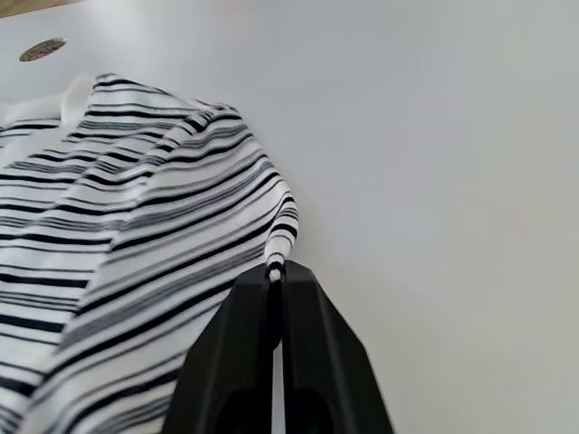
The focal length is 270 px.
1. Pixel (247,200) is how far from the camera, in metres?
0.135 metres.
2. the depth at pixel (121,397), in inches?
4.0 inches.
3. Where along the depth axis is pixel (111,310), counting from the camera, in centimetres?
11.8 centimetres.
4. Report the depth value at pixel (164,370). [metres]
0.106 metres.
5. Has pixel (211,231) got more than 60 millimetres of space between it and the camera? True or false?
True.
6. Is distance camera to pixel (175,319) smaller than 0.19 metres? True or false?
True.
